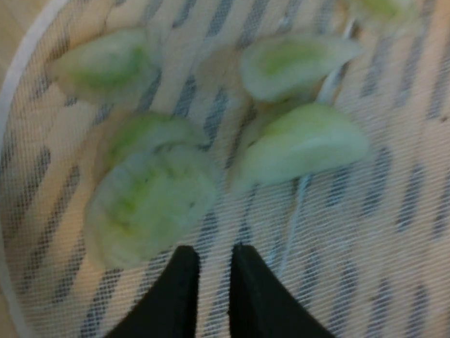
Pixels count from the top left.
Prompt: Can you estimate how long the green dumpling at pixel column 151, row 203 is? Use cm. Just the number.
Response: 5.7

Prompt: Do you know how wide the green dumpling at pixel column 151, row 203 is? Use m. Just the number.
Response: 0.035

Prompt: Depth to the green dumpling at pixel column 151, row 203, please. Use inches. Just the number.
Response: 6.0

